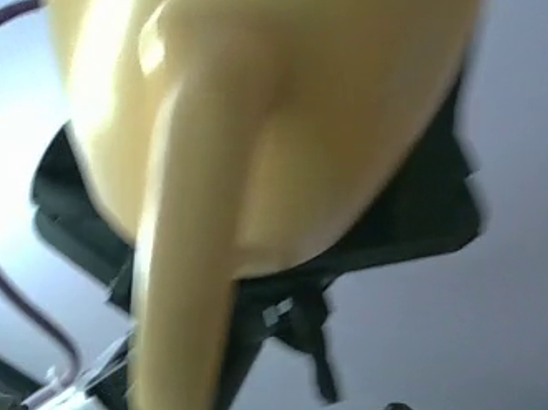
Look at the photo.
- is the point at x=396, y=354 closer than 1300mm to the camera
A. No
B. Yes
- B
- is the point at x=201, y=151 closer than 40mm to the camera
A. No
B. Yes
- A
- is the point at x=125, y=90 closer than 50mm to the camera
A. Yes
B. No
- B
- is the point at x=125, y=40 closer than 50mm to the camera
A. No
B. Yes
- A
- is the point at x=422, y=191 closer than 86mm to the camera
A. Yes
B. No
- B
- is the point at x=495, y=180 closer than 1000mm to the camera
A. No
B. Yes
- B
